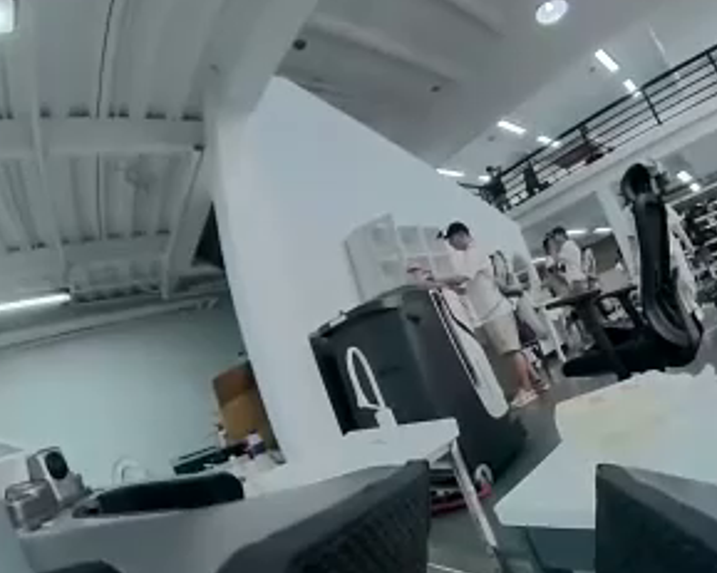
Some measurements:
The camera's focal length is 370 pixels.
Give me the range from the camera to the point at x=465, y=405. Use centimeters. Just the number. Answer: 171.3
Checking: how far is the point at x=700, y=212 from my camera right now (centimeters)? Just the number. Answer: 399.8
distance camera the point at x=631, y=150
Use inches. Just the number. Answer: 183.5
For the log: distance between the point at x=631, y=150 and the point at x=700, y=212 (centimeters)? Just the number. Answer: 153.1
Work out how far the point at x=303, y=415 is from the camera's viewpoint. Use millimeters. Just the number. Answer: 1858
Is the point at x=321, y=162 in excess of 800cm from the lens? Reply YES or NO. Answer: NO
